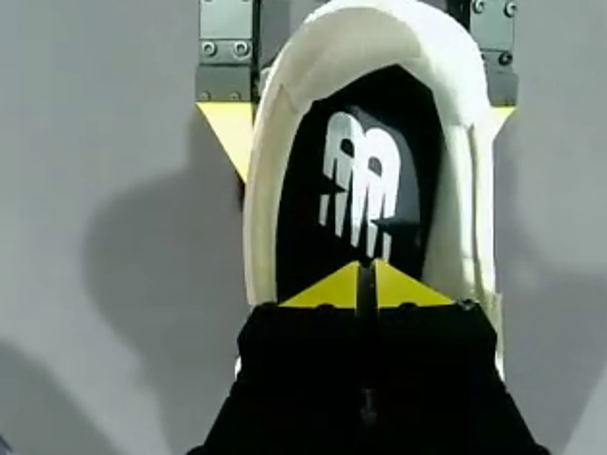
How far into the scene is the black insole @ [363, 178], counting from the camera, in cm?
15.3 cm
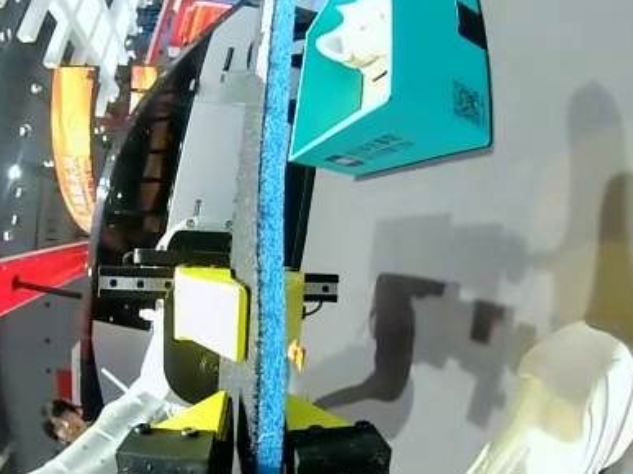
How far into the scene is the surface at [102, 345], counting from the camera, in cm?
228.0 cm
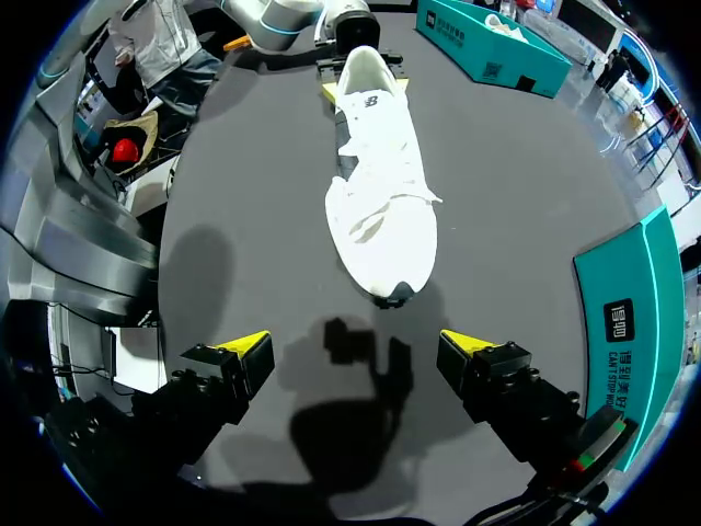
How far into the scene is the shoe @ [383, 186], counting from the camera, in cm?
19.3 cm
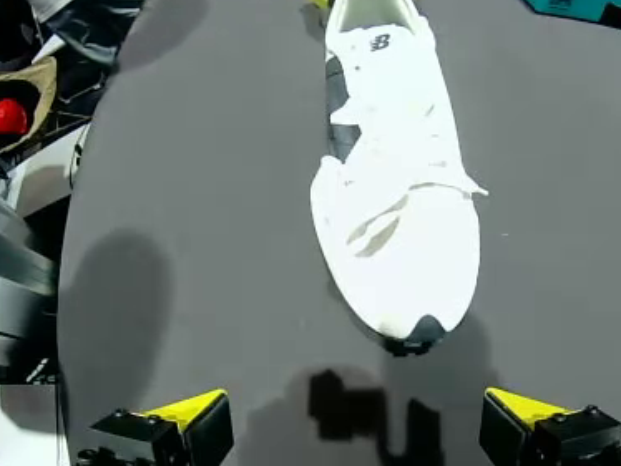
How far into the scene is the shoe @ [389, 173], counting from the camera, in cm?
19.4 cm
